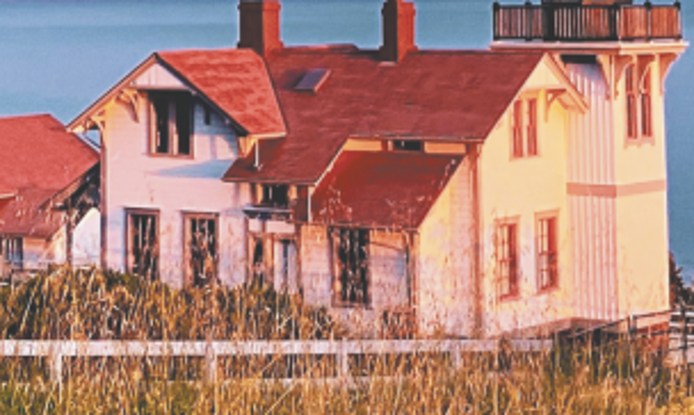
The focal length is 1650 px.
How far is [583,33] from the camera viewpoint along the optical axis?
101 feet

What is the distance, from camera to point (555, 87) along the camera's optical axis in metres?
30.2

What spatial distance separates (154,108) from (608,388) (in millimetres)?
21439

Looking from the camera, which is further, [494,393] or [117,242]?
[117,242]

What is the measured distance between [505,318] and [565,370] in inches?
610

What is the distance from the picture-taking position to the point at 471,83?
29.0m

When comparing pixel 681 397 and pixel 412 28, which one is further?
pixel 412 28

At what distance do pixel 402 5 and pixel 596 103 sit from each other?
13.4 feet

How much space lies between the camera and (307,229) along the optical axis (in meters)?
28.4

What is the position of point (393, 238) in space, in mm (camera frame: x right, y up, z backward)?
(777, -511, -27549)

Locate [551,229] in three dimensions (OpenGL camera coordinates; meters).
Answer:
(3.78, -0.40, -30.73)

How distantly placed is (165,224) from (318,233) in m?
3.54

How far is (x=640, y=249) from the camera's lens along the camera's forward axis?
32.0 m

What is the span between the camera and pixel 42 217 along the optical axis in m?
34.6

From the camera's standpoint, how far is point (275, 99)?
99.5 feet

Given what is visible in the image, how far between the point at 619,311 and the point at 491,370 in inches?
839

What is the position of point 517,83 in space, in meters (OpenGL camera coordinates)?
(2.96, 2.16, -28.76)

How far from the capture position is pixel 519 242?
1168 inches

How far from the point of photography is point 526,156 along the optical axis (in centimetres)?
2984

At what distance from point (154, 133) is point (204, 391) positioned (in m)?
22.4
